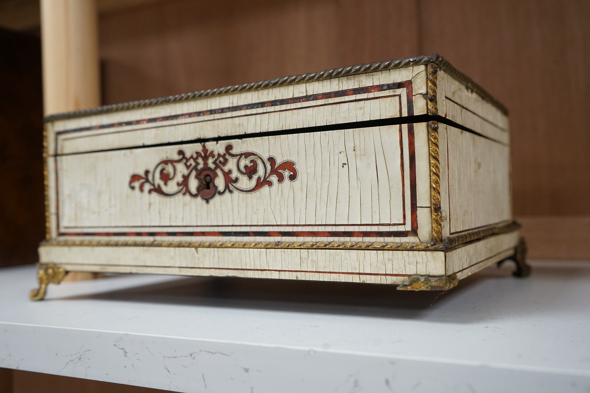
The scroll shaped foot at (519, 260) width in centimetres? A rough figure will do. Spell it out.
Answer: two centimetres
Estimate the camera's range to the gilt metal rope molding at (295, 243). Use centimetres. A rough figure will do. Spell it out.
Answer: forty-three centimetres
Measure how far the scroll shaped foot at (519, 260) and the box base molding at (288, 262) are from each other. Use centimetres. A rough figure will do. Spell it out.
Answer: twenty-two centimetres
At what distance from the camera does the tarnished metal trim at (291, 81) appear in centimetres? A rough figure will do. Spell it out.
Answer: forty-three centimetres
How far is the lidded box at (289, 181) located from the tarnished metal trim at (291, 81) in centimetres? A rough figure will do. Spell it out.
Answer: six centimetres
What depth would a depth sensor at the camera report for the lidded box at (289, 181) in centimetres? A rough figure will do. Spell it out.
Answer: forty-three centimetres
